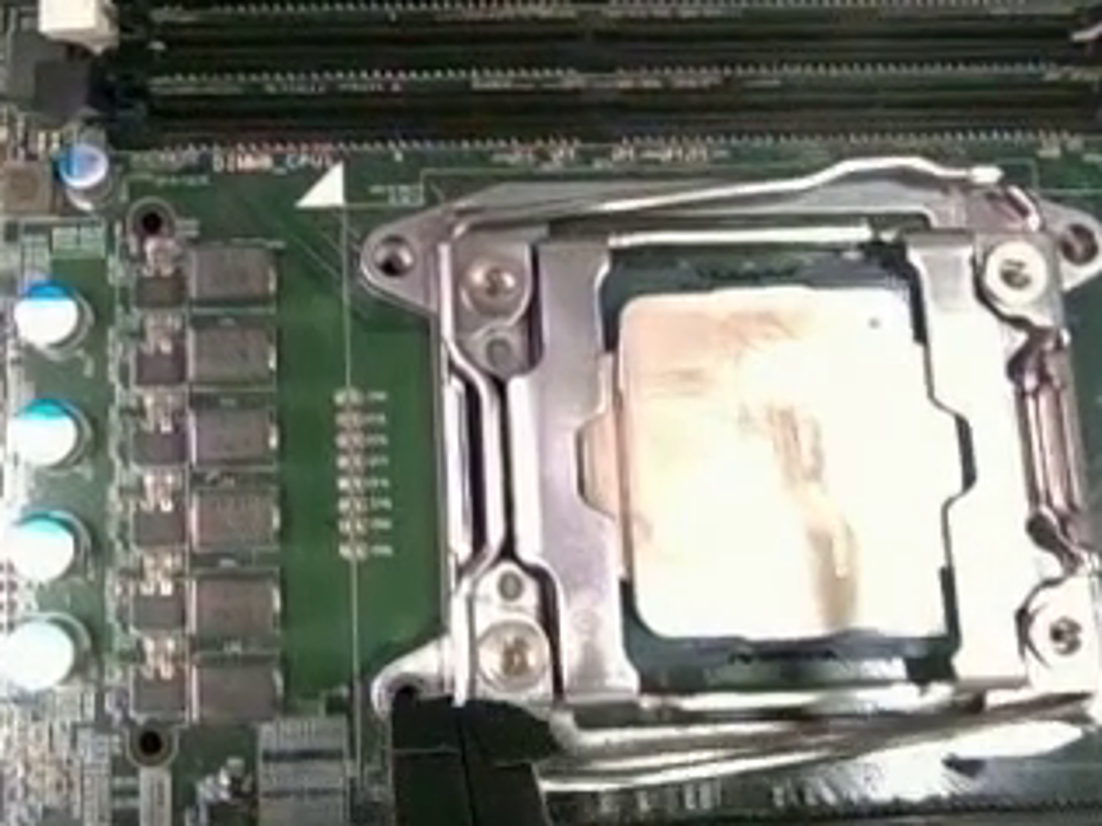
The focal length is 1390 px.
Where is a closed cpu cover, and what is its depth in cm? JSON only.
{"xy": [526, 432], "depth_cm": 17.6}
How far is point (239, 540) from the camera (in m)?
0.17
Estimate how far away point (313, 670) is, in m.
0.17
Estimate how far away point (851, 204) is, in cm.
18.8
